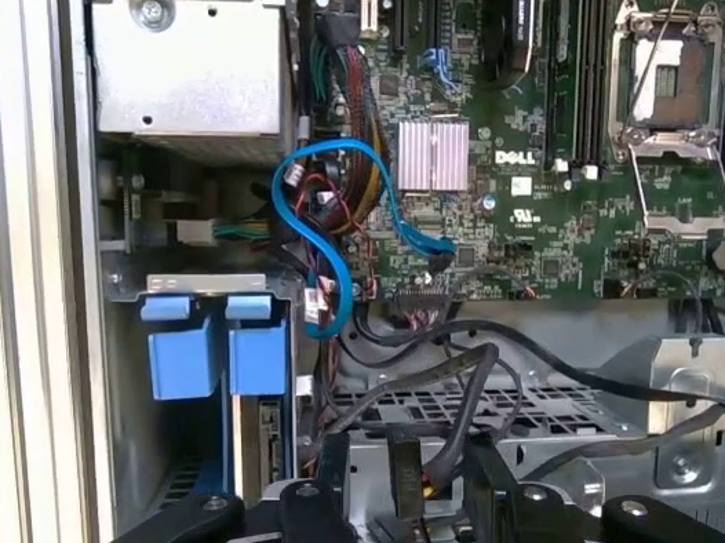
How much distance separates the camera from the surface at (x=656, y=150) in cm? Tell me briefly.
35.3 centimetres or so.

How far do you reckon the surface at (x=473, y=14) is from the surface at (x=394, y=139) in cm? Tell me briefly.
Somewhere around 9.2 centimetres.

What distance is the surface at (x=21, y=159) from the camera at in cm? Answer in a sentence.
I'd estimate 32.9 centimetres.

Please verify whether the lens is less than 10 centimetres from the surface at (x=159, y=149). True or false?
false

